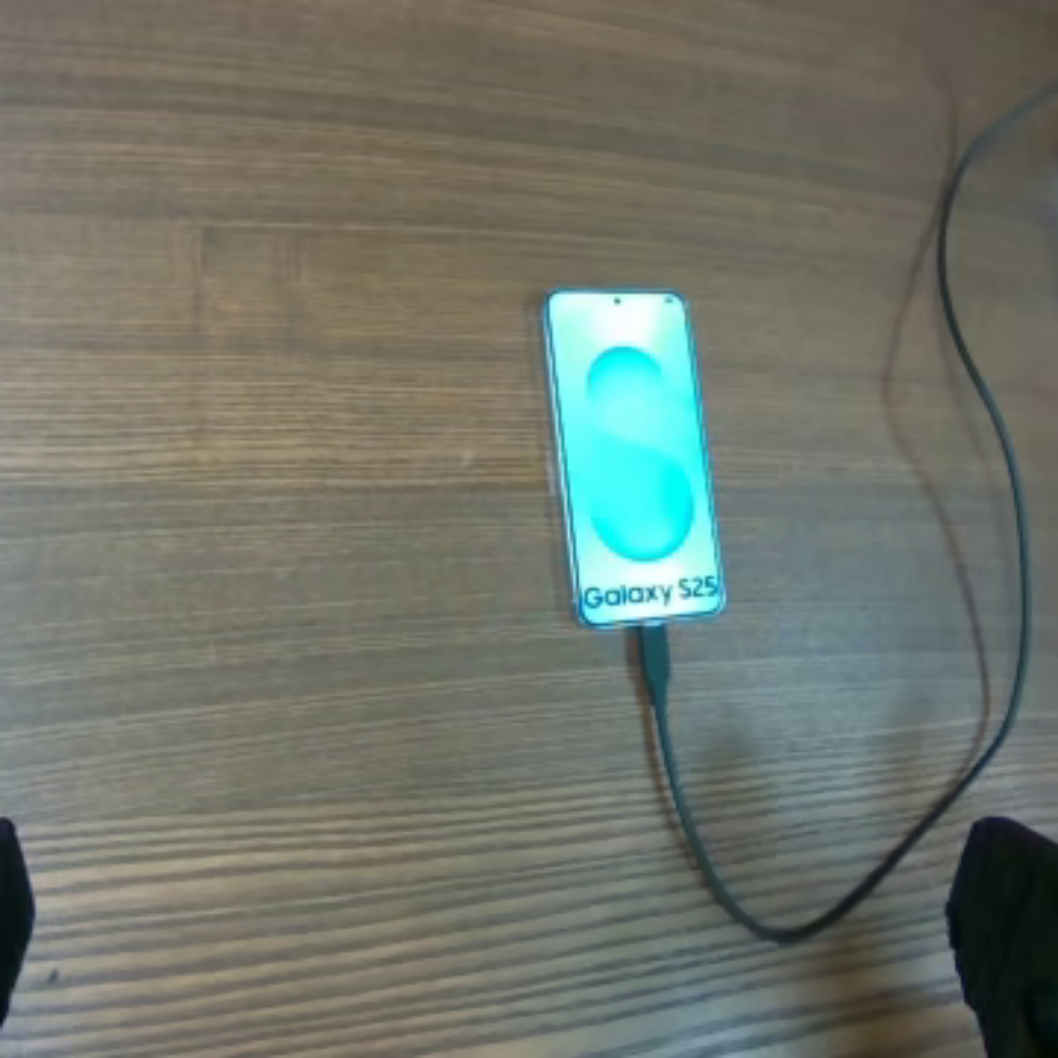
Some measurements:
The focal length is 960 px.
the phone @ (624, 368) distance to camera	16.4 in
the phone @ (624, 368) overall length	5.7 in
